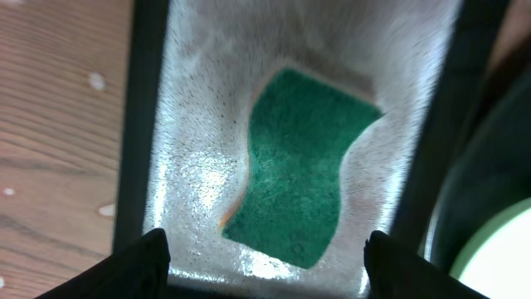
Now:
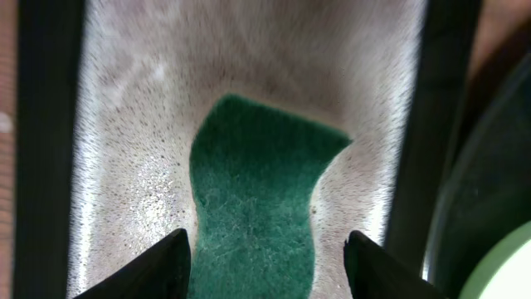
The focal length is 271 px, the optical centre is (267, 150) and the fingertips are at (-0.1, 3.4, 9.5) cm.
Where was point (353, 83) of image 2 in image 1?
[389, 65]
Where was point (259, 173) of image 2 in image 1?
[305, 134]
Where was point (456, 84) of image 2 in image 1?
[477, 72]
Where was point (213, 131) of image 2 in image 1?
[272, 97]
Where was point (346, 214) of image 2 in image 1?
[369, 176]
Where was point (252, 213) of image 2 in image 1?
[296, 166]
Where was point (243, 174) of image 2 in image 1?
[292, 133]
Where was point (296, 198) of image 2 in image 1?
[332, 158]
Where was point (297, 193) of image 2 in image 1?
[333, 154]
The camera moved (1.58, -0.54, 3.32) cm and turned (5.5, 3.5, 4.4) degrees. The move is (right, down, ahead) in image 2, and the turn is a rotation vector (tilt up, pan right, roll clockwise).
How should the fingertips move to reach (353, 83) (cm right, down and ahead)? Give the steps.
Same point in image 1: (389, 65)
Lens distortion: small
Corrected for the turn = (389, 65) rotated by (-5.5, -3.5, -4.4) degrees = (361, 87)
Disparity in x = 361 − 353 = 8 px, too small to triangulate
Depth ≈ 14.7 cm
Right of the camera = (x − centre x) × depth ÷ focal length = (353 − 267) × 14.7 ÷ 271 = 4.7 cm
Down from the camera = (y − centre y) × depth ÷ focal length = (83 − 150) × 14.7 ÷ 271 = -3.6 cm
From the fingertips = (right, down, depth) − fingertips = (4.7, -3.6, 14.7) − (-0.1, 3.4, 9.5) = (4.8, -7.0, 5.2) cm
Would closing now pinch that exact spot? no
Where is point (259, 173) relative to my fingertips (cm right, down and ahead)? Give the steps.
Same point in image 1: (305, 134)
Lens distortion: small
Corrected for the turn = (305, 134) rotated by (-5.5, -3.5, -4.4) degrees = (288, 158)
Disparity in x = 288 − 259 = 29 px
Pixels from centre = 288 − 267 = 21 px
Depth = (focal length × move right − pixels from centre × move ahead) ÷ disparity = (271 × 1.58 − 21 × 3.32) ÷ 29 = (428.18 − 69.72) ÷ 29 = 358.46 ÷ 29 = 12.4 cm
Right of the camera = (x − centre x) × depth ÷ focal length = (259 − 267) × 12.4 ÷ 271 = -0.4 cm
Down from the camera = (y − centre y) × depth ÷ focal length = (173 − 150) × 12.4 ÷ 271 = 1.1 cm
From the fingertips = (right, down, depth) − fingertips = (-0.4, 1.1, 12.4) − (-0.1, 3.4, 9.5) = (-0.3, -2.3, 2.9) cm
Would closing now pinch that exact spot? no
